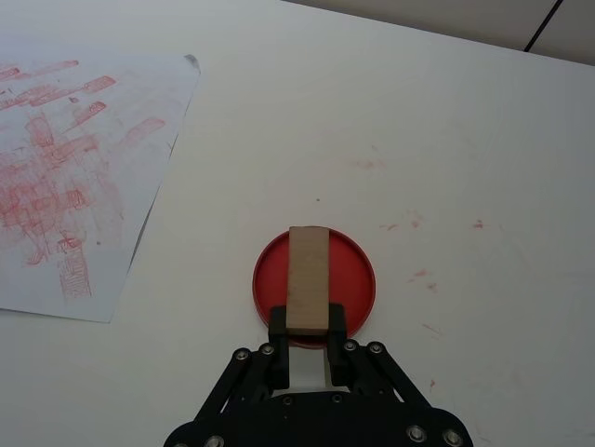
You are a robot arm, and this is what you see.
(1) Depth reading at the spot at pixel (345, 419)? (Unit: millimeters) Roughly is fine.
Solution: 101
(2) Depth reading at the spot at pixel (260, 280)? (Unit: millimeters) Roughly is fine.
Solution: 200
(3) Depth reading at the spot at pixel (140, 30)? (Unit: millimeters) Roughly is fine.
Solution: 282
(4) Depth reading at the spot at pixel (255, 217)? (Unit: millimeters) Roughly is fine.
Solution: 223
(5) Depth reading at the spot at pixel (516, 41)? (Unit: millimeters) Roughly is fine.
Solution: 372
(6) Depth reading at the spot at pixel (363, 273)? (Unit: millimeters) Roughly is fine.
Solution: 204
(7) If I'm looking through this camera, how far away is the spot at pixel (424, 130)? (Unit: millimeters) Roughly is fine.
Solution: 270
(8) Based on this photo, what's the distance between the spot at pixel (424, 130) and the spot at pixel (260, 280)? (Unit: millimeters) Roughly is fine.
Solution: 167
